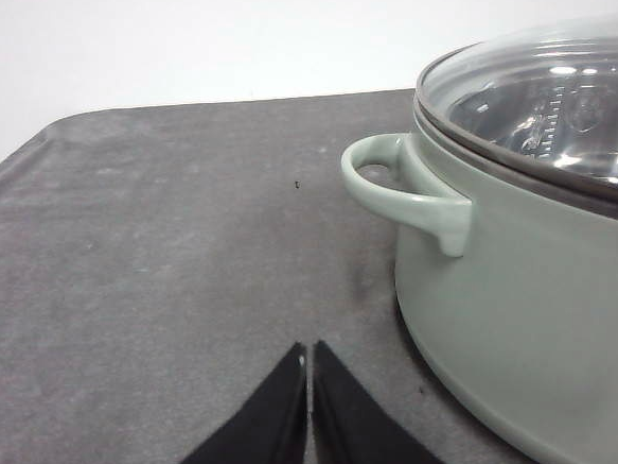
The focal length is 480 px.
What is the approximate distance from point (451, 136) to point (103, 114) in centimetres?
67.2

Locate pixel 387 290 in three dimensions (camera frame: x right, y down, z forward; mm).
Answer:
(54, 41, 332)

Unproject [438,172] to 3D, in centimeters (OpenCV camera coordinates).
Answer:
(5.1, -2.3, 18.9)

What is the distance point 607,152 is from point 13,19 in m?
0.722

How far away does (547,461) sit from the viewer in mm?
201

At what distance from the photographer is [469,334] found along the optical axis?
0.207m

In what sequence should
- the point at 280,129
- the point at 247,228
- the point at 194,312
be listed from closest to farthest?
the point at 194,312, the point at 247,228, the point at 280,129

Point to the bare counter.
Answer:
(175,251)

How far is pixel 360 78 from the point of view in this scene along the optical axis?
712mm

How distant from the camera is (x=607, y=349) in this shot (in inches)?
5.98

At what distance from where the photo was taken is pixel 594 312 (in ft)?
0.498

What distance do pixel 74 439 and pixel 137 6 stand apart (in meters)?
0.584

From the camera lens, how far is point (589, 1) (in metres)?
0.669

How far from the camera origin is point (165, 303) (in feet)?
1.108

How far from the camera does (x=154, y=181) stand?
1.676ft

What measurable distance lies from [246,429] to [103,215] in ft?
1.359

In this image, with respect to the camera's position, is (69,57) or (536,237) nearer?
(536,237)

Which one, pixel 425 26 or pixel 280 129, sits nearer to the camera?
pixel 280 129
